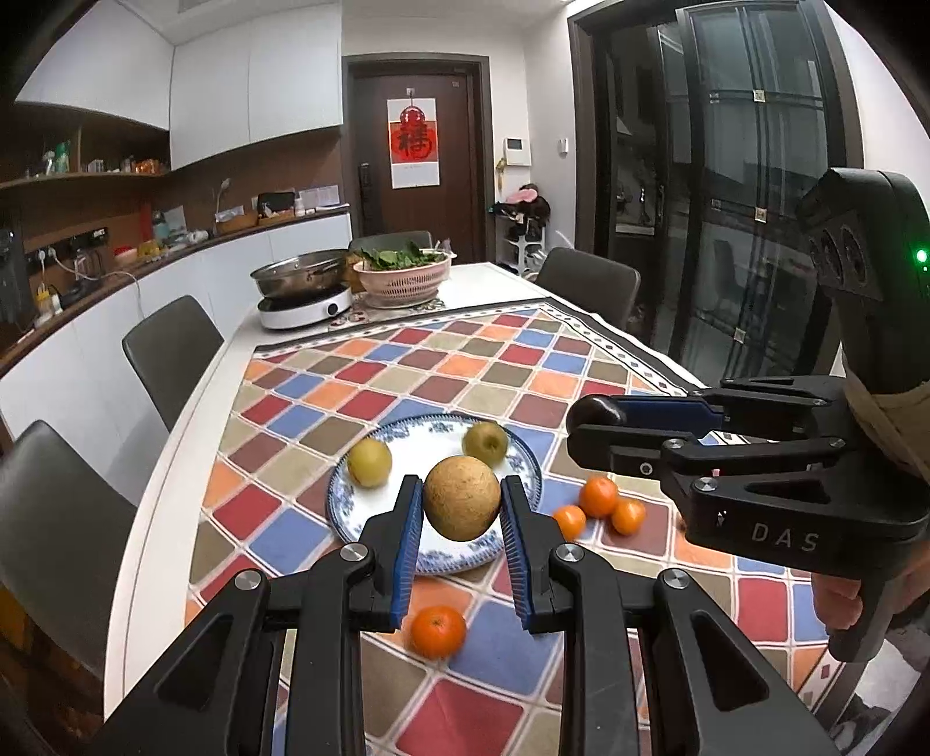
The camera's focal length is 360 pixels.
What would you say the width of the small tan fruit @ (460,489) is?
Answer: 2.4 cm
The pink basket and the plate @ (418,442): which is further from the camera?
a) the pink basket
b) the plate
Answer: a
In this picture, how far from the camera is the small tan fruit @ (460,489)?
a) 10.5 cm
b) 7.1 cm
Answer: a
